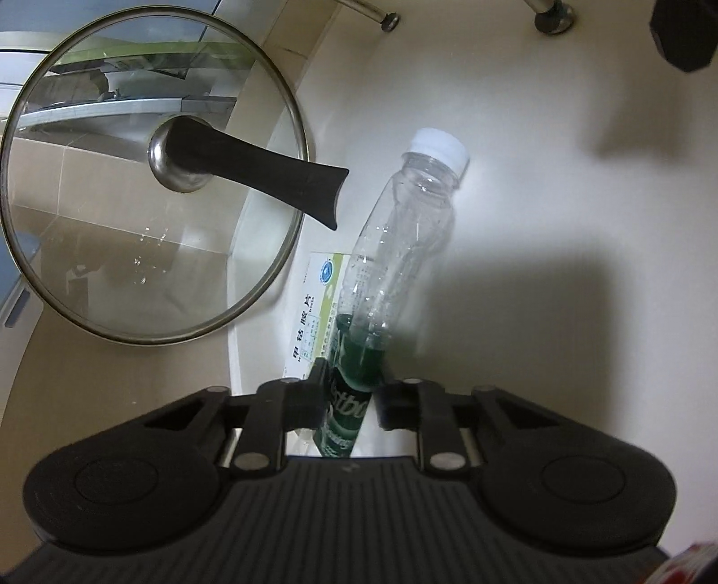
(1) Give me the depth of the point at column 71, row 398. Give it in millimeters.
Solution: 185 millimeters
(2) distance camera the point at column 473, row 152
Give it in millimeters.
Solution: 165 millimeters
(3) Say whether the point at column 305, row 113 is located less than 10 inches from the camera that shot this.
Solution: no
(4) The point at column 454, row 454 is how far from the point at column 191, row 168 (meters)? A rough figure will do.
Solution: 0.25 meters
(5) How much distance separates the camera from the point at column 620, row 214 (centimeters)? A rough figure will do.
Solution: 9 centimeters
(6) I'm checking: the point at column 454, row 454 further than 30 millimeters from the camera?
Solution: yes
